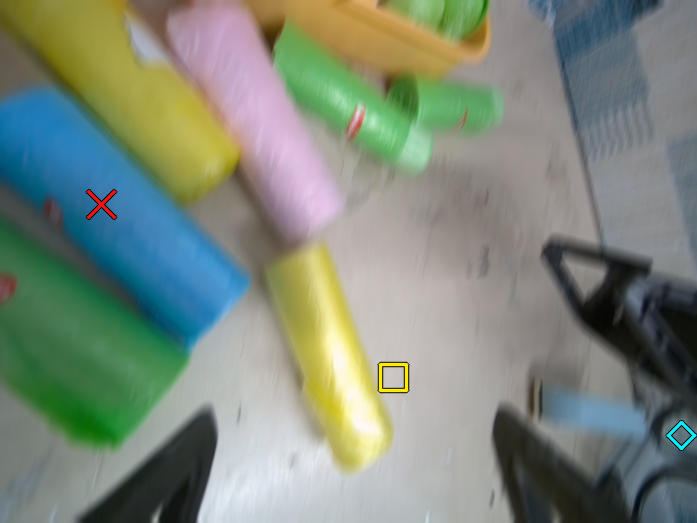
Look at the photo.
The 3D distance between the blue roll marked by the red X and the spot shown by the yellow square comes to 0.218 metres.
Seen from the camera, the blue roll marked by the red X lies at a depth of 0.129 metres.
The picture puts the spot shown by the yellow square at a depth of 0.246 metres.
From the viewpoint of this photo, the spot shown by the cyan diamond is 0.503 metres away.
